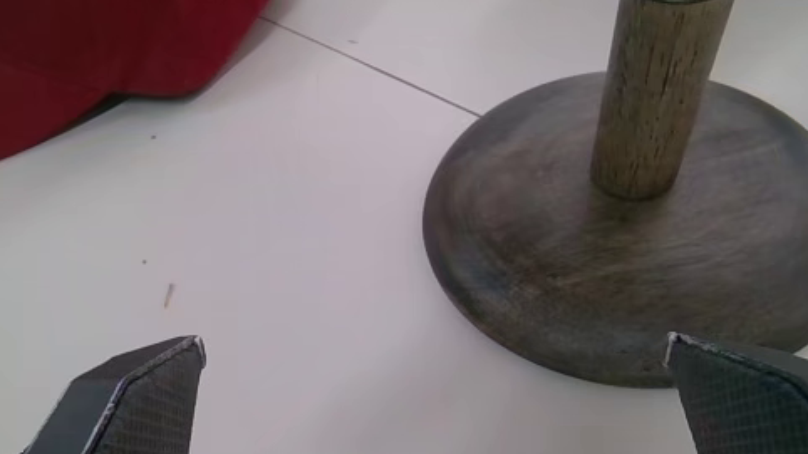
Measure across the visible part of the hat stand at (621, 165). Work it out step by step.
Real size: about 15.1 cm
Opposite edges: (424, 233), (781, 111)
Apparent size = sqrt((781 - 424)^2 + (233 - 111)^2) = 377 px
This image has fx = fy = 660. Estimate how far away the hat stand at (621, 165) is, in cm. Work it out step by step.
Depth = focal length * real size / apparent size = 660 * 15.1 / 377 = 26.4 cm
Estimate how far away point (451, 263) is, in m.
0.246
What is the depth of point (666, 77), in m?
0.201
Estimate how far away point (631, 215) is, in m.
0.239
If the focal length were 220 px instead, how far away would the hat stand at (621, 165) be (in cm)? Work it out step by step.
Depth = focal length * real size / apparent size = 220 * 15.1 / 377 = 8.8 cm
